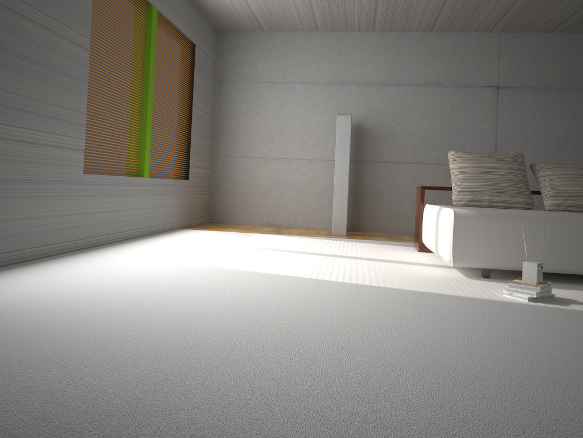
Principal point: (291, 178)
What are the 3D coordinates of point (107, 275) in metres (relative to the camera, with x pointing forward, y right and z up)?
(3.31, -1.21, -0.63)

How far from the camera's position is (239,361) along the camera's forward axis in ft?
5.92

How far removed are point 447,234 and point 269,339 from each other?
2.28 meters

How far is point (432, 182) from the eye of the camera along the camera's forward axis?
777cm

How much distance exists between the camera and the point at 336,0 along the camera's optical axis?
6.71m

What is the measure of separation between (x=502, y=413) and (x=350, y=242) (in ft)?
15.1

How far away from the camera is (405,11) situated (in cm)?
697

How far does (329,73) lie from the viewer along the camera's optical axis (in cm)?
801

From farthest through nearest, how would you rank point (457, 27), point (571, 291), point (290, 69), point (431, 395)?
point (290, 69) → point (457, 27) → point (571, 291) → point (431, 395)

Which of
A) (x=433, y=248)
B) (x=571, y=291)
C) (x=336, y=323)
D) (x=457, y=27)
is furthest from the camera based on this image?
(x=457, y=27)

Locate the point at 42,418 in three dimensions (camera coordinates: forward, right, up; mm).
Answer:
(1311, -648, -623)

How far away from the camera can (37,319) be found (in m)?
2.22

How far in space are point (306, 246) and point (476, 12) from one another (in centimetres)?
408

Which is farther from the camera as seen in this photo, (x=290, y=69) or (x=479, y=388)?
(x=290, y=69)

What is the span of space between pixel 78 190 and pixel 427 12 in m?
5.16

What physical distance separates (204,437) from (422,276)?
2845 millimetres

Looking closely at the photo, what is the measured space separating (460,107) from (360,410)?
22.8ft

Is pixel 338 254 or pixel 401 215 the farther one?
pixel 401 215

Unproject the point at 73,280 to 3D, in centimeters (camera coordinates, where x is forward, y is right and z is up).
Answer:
(309, -134, -62)

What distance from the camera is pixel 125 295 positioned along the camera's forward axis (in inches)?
108

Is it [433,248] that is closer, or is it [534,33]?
[433,248]

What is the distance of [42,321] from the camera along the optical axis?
2176 millimetres

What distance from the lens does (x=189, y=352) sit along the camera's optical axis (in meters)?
1.88
